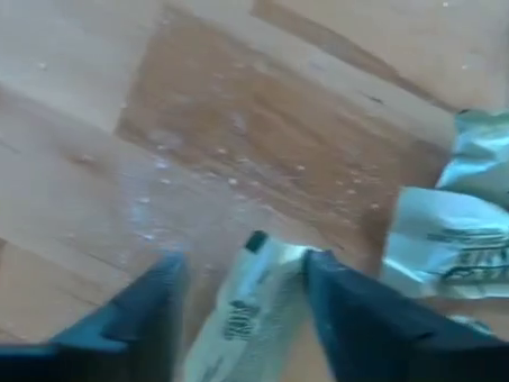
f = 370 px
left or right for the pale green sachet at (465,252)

From what I can see, right.

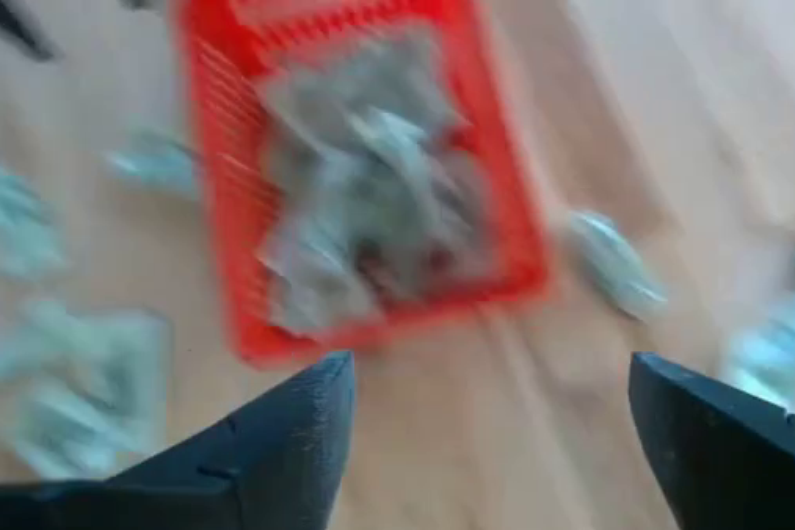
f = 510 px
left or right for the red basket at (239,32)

From what I can see, left.

